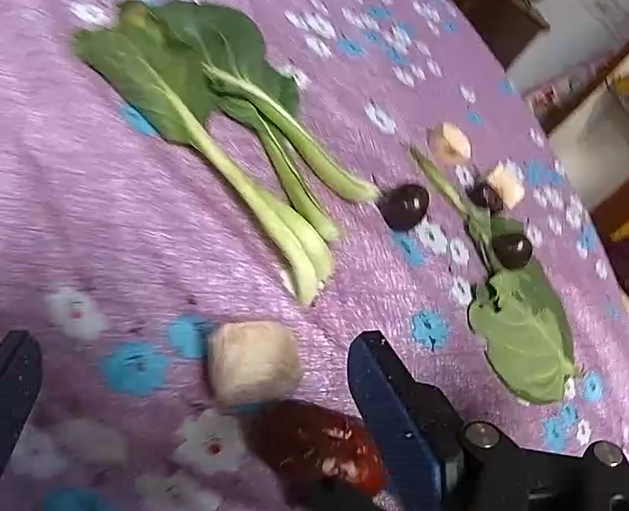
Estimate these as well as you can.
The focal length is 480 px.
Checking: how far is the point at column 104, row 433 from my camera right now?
13.2 centimeters
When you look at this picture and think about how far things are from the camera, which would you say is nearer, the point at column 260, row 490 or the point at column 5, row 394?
the point at column 5, row 394
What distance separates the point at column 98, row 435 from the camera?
13.0 centimeters
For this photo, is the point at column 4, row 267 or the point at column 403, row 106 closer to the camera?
the point at column 4, row 267
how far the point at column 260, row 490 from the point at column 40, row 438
7.6 centimeters
